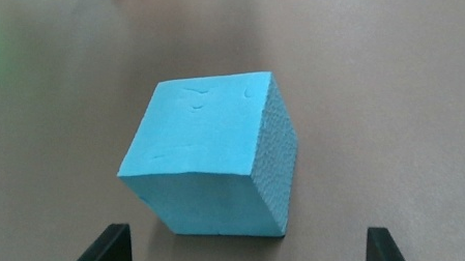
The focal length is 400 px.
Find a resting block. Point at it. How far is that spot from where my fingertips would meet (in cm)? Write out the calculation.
Where the fingertips would meet: at (252, 235), depth ≈ 16.4 cm
Resting block: at (208, 161), depth ≈ 16.8 cm
Forward = object depth − fingertip depth = 16.8 − 16.4 = 0.4 cm
Right of the fingertips ≈ -1.9 cm
Down from the fingertips ≈ -3.0 cm
Distance = √(forward² + right² + down²) = √(0.4² + (-1.9)² + (-3.0)²) = 3.6 cm
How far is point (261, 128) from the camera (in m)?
0.18
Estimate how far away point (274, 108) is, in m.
0.20
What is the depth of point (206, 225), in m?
0.20
